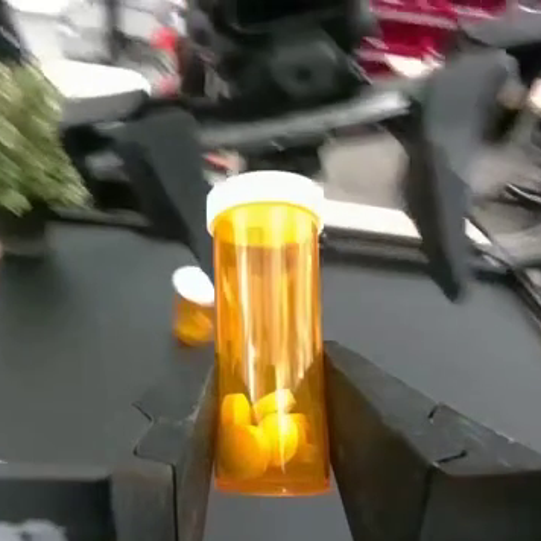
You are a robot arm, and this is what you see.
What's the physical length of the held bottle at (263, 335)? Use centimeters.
Somewhere around 6.4 cm.
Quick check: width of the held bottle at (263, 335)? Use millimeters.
Probably around 21 mm.
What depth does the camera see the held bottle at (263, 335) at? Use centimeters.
Roughly 9.6 cm from the viewpoint.
